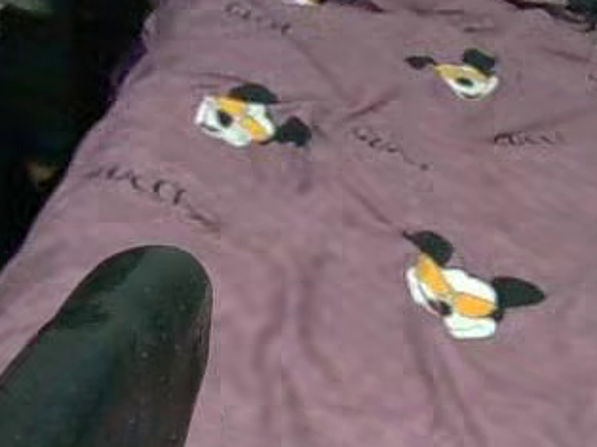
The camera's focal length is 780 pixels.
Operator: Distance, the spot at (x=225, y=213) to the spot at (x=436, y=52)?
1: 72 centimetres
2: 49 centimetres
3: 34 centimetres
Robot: 2
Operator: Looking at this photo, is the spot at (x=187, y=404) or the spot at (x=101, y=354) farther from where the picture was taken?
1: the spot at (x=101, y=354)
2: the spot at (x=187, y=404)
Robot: 2
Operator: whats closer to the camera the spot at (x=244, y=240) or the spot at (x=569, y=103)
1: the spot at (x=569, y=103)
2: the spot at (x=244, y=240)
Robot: 2
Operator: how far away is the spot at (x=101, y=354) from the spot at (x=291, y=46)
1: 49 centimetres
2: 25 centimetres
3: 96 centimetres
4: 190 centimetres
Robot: 3
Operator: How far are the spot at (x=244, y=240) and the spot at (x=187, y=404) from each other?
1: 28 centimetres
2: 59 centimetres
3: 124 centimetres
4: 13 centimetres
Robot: 2
